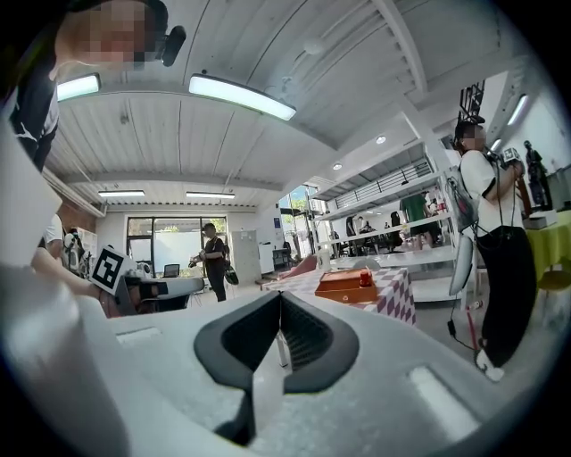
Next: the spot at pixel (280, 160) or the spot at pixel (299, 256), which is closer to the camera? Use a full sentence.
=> Out of the spot at pixel (280, 160) and the spot at pixel (299, 256), closest to the camera is the spot at pixel (280, 160).
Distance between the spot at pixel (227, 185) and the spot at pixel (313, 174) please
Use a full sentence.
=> The spot at pixel (227, 185) and the spot at pixel (313, 174) sit about 6.8 ft from each other.
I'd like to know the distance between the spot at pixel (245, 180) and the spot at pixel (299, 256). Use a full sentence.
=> The real-world distance between the spot at pixel (245, 180) and the spot at pixel (299, 256) is approximately 13.8 ft.
